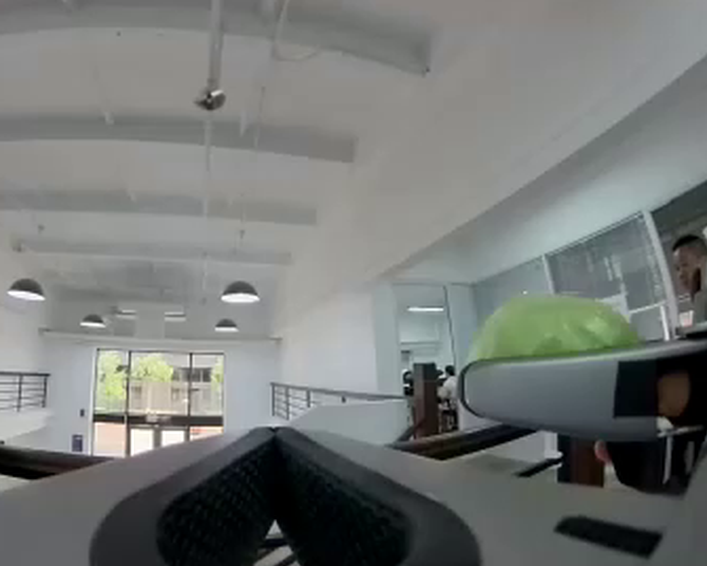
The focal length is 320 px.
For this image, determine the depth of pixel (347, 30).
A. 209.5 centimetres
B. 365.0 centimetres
A.
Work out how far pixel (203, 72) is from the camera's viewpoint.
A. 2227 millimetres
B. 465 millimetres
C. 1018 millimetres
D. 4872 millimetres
A.
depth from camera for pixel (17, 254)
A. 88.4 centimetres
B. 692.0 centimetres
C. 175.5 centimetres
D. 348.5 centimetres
D.
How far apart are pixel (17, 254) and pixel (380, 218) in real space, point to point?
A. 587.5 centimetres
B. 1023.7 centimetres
A.
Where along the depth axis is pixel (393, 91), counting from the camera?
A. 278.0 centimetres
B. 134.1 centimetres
A.
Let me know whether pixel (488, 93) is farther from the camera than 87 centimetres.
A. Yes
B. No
A.
